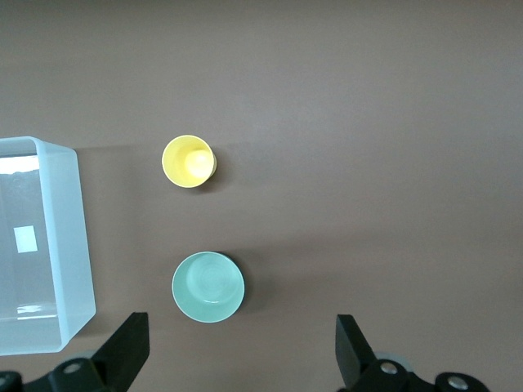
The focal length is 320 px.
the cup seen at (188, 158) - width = 8.1 centimetres.
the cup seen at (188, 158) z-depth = 52.1 centimetres.
